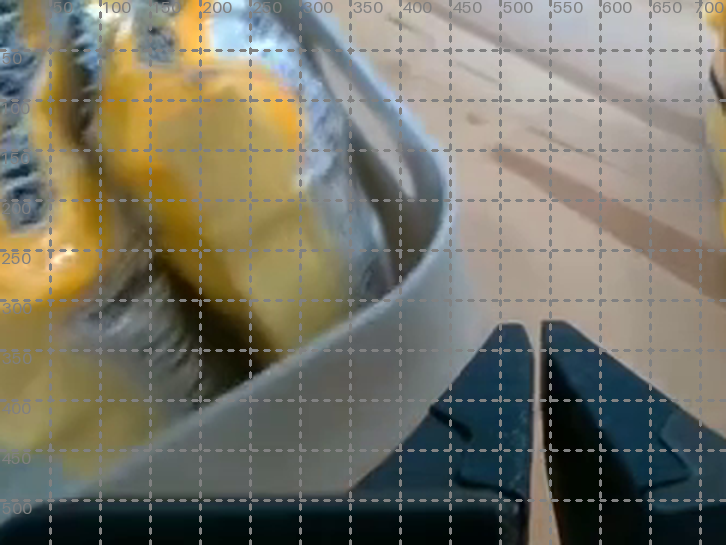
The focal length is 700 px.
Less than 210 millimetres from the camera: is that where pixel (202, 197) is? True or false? true
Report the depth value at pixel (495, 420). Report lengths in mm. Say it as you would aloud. seventy-one millimetres
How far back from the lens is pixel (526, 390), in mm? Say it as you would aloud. seventy-eight millimetres
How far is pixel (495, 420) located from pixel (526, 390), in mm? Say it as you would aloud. nine millimetres
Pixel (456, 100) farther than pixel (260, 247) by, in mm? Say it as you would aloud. one hundred thirty millimetres
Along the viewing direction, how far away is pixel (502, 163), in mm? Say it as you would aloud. two hundred thirty millimetres
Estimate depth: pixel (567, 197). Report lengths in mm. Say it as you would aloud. two hundred thirteen millimetres
